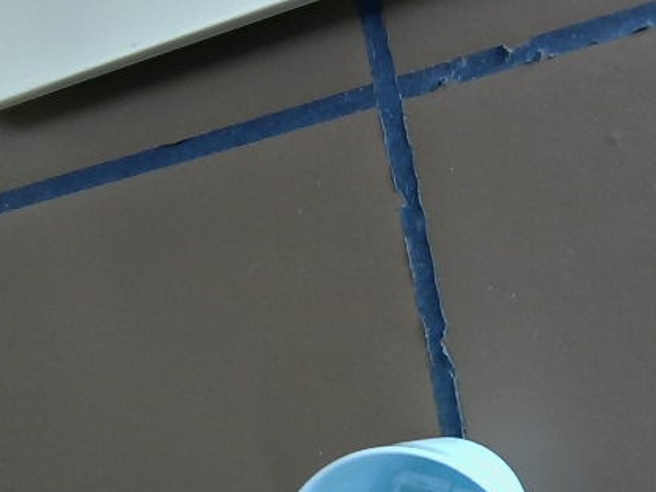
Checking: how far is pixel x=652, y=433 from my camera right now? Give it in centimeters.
24.8 centimeters
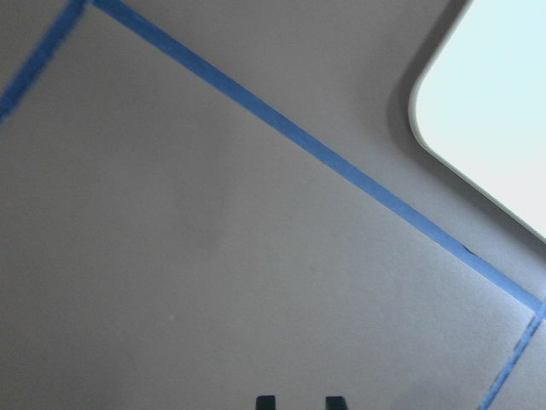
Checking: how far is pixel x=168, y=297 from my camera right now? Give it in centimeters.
23.0 centimeters
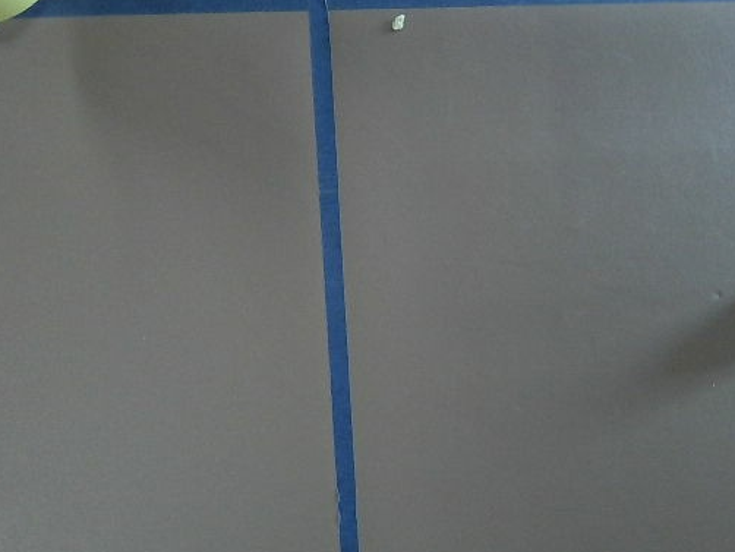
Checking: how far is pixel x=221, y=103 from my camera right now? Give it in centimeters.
33.4 centimeters
